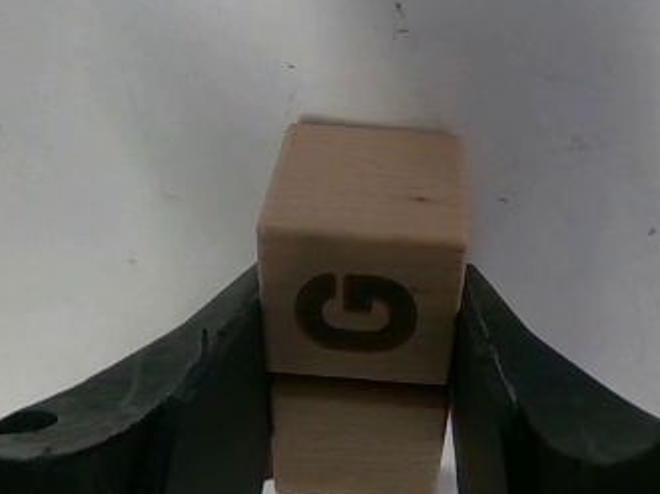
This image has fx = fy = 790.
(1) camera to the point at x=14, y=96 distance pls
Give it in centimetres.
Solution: It's about 13.9cm away.
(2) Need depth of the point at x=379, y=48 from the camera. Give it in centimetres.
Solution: Its depth is about 12.3cm.
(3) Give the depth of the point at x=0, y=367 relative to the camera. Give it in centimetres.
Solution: The depth is 18.7cm.
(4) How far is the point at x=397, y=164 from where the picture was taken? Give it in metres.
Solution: Estimated at 0.124m.
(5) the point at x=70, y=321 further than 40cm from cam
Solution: No.
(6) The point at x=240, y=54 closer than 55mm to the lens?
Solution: No.
